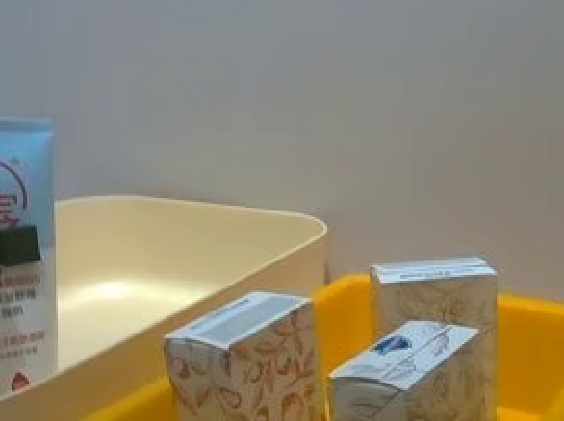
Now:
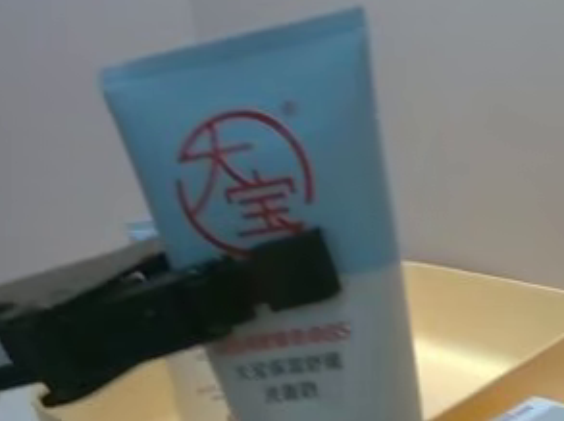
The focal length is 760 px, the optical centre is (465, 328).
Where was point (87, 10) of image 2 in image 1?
out of view
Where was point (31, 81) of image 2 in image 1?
out of view
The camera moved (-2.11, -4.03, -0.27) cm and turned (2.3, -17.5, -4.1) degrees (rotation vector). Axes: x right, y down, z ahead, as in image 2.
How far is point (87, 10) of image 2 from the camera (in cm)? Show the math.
Same point in image 1: out of view, so can't triangulate
Depth ≈ 73.9 cm
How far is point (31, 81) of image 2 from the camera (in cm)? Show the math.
Same point in image 1: out of view, so can't triangulate
Depth ≈ 72.0 cm
